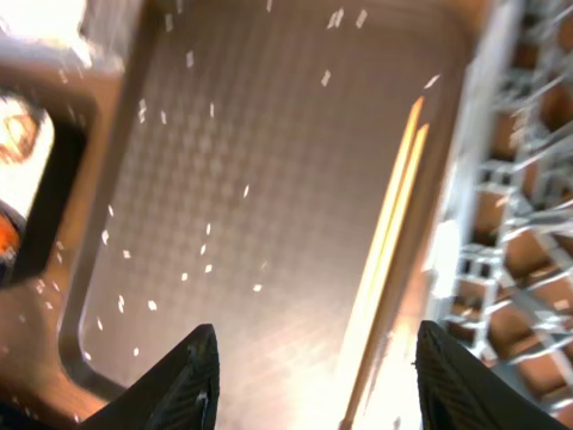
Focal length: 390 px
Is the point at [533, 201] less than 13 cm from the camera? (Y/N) N.
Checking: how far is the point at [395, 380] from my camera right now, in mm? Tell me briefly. From the lens, the point at [395, 380] is about 291 mm away.
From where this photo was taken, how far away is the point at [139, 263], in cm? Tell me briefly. Relative to the camera, the point at [139, 263] sits at a depth of 37.9 cm.
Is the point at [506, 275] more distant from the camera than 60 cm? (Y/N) N.
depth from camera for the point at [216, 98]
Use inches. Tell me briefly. From the viewpoint of this photo, the point at [216, 98] is 14.1 in away.
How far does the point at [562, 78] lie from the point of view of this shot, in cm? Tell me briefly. Seen from the camera, the point at [562, 78] lies at a depth of 25.3 cm.
